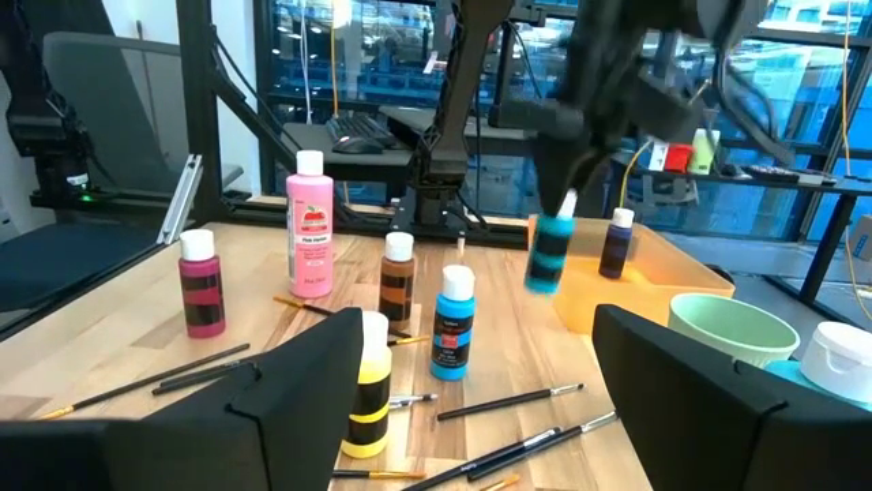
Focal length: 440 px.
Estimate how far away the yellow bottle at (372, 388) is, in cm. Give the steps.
Physical size ≈ 9.8 cm
Endpoints: (361, 457), (385, 317)
Size in the image = sqrt((385 - 361)^2 + (457 - 317)^2) = 142 px
Depth = focal length * physical size / size in the image = 440 * 9.8 / 142 = 30.4 cm
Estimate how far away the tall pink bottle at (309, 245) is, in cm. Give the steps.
Physical size ≈ 16.5 cm
Endpoints: (309, 150), (309, 298)
Size in the image = 298 - 150 = 148 px
Depth = focal length * physical size / size in the image = 440 * 16.5 / 148 = 49.1 cm
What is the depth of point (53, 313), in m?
0.434
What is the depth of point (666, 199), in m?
2.463
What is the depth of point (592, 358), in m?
0.448
